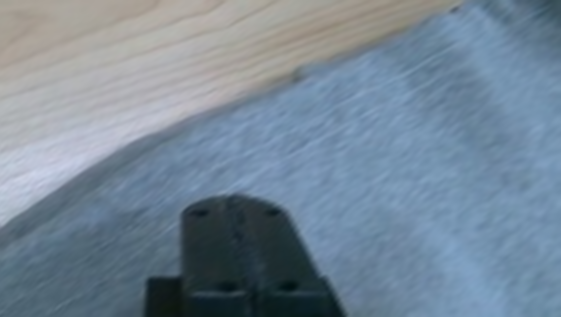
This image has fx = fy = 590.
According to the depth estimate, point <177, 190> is 14 cm from the camera.
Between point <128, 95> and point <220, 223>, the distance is 9 cm.
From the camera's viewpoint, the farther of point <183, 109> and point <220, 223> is point <183, 109>.
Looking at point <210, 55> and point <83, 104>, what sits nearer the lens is point <83, 104>.
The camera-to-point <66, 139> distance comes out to 16 cm.
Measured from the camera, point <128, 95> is 18 cm away.
